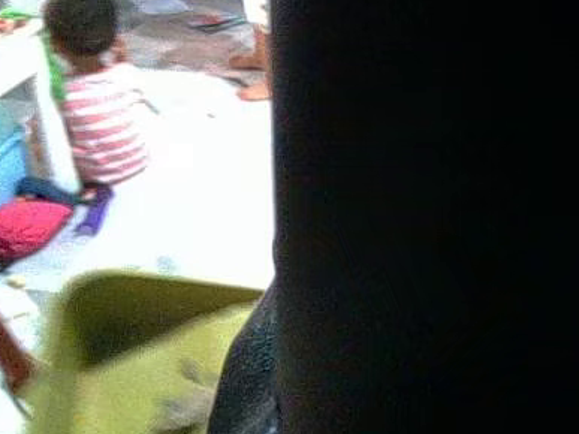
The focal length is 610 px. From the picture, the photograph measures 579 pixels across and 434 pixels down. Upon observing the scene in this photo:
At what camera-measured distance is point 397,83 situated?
0.178 ft

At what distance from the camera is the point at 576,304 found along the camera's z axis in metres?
0.060

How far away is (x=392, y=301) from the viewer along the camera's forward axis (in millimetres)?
65

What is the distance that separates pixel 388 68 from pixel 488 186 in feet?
0.048

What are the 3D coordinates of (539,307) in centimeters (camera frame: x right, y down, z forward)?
(2.6, 0.9, 6.1)

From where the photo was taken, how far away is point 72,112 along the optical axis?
1341mm

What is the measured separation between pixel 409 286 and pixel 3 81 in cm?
125.4

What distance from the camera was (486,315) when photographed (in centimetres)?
6.2

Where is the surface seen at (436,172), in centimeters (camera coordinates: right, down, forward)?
(1.4, -0.4, 5.7)

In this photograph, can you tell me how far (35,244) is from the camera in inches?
49.75

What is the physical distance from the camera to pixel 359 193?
0.061 m

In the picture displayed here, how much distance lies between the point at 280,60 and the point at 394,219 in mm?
19

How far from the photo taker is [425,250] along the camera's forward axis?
0.200 feet

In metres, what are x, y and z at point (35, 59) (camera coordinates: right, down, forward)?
(-0.507, -0.317, 1.237)

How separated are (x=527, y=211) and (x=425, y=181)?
0.40 inches

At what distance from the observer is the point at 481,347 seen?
0.211 feet
